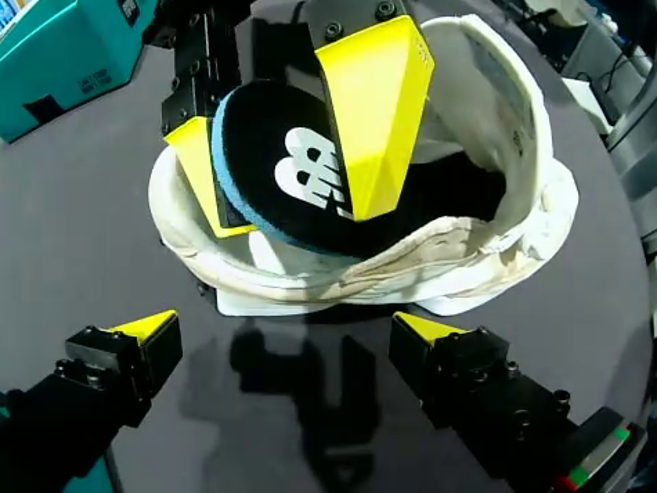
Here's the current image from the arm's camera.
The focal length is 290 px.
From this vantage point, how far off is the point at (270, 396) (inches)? I'd estimate 7 inches.
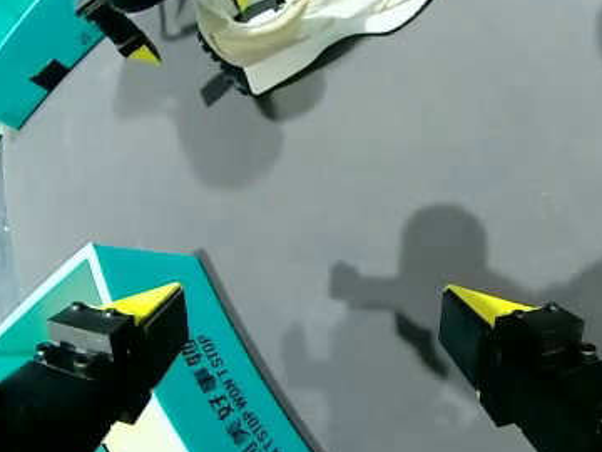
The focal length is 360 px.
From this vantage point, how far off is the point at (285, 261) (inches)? I'd estimate 13 inches.
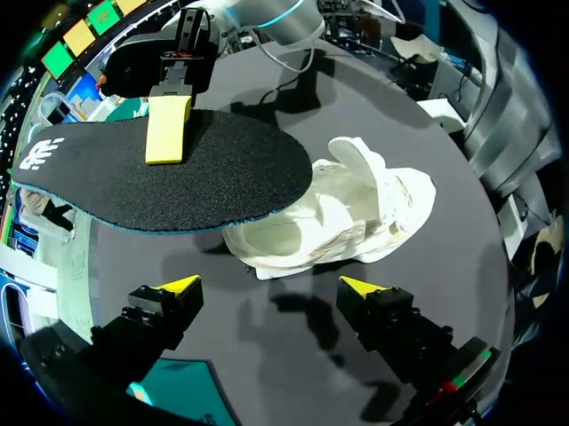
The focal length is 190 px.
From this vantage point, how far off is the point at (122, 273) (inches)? I'd estimate 12 inches.
